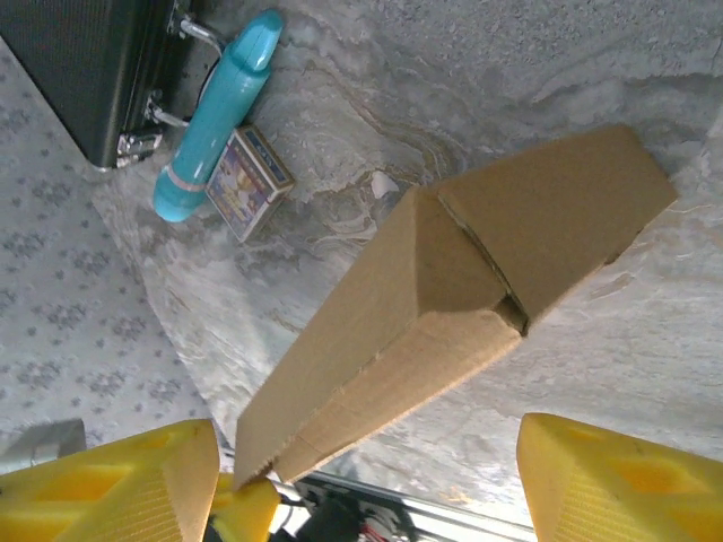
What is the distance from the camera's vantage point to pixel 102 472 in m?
0.072

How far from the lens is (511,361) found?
0.289 metres

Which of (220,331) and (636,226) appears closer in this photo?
(636,226)

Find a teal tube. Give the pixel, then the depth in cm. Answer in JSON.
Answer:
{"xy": [216, 119], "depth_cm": 32.8}

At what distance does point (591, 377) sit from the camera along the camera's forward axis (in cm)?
25.7

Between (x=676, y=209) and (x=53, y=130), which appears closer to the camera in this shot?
(x=676, y=209)

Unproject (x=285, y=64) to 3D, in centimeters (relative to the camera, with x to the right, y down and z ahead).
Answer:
(-5.3, -14.2, 30.2)

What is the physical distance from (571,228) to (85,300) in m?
0.711

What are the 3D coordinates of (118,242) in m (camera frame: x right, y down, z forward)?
(-0.360, -0.043, 0.645)

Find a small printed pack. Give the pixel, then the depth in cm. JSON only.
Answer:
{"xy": [250, 182], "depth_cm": 35.1}

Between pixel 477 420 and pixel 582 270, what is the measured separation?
0.240 meters

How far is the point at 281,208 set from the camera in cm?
37.1

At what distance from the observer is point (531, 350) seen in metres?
0.275

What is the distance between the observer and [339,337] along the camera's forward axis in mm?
136

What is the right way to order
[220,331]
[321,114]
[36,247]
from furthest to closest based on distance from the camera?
[36,247], [220,331], [321,114]

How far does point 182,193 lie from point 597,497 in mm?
398

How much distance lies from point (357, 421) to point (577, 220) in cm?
9.9

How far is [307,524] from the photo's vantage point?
0.502m

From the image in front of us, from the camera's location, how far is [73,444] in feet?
0.683
